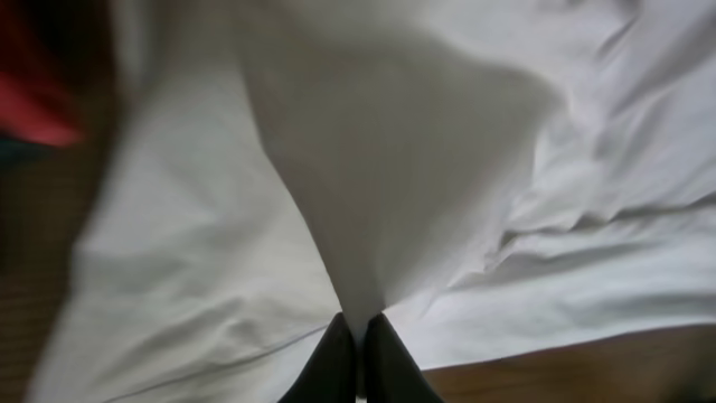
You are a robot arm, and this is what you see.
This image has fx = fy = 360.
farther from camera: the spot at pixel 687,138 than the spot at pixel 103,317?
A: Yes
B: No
A: Yes
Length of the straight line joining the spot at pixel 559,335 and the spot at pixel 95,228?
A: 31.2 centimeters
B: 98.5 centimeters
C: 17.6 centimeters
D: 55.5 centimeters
A: 31.2 centimeters
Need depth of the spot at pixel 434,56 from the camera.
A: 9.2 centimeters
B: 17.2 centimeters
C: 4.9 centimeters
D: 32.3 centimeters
B: 17.2 centimeters
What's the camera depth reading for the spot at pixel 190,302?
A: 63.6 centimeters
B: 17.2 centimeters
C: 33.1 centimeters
B: 17.2 centimeters
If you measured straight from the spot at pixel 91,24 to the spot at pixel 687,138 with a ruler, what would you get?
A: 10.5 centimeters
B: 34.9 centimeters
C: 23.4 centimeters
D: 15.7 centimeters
B: 34.9 centimeters
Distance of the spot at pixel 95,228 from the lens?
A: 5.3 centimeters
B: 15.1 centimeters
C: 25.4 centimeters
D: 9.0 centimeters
B: 15.1 centimeters
